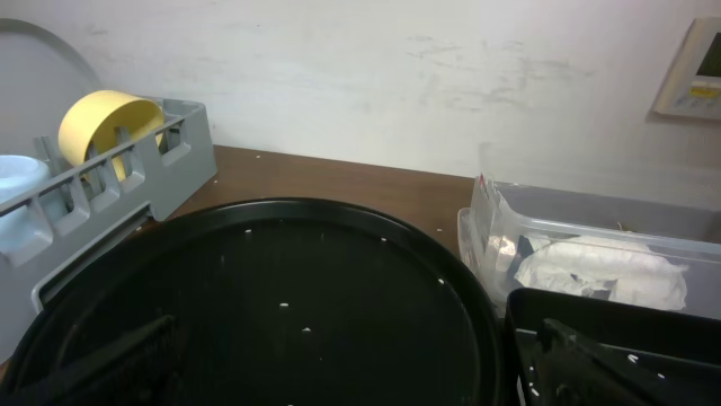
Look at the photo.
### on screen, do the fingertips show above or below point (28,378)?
above

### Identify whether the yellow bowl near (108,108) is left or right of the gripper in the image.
left

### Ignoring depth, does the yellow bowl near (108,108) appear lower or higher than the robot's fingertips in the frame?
higher

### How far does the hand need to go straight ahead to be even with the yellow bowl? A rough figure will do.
approx. 322mm

